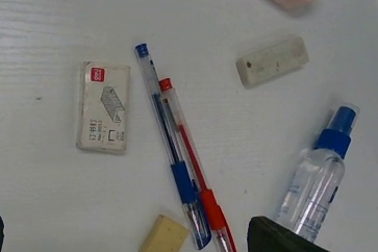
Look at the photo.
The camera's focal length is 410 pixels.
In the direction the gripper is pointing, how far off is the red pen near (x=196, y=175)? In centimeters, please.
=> 10.3 centimeters
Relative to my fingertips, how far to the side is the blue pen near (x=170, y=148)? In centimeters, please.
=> Right 2.8 centimeters
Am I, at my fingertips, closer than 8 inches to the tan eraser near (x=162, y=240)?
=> Yes
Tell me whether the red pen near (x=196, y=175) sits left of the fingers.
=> No
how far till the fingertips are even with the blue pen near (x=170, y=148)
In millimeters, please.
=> 114 millimeters
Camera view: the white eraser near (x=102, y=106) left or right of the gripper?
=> Left
